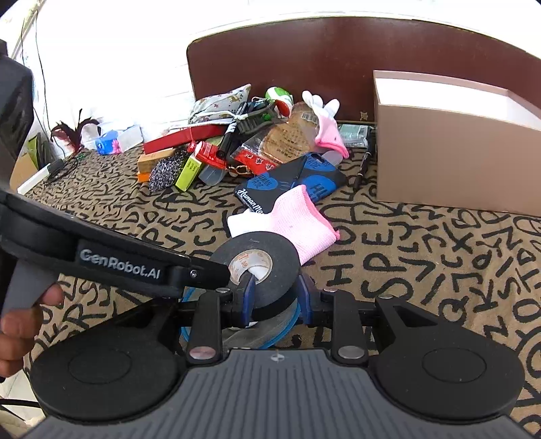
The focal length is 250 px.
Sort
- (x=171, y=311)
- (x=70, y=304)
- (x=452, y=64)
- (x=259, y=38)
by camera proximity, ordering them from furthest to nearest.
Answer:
1. (x=259, y=38)
2. (x=452, y=64)
3. (x=70, y=304)
4. (x=171, y=311)

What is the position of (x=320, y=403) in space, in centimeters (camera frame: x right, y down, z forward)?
(0.9, 3.7, 4.0)

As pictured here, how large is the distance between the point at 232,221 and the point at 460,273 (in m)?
0.224

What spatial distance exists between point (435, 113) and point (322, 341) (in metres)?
0.226

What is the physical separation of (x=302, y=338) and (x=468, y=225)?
0.713ft

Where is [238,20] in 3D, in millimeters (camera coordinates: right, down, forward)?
(-87, -439, 429)

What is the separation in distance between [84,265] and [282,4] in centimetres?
56.9

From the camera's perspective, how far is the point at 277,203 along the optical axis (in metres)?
0.242

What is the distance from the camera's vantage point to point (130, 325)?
0.066 metres

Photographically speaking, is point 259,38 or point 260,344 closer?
point 260,344

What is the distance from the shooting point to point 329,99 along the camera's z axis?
1.551ft

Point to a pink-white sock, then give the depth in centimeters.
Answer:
(301, 223), 22.6 centimeters

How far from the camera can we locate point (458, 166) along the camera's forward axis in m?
0.220

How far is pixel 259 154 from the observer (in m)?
0.332

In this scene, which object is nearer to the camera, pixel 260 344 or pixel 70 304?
pixel 260 344

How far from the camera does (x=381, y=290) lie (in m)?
0.188

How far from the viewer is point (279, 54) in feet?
1.456

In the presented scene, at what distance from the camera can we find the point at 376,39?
36.4 cm
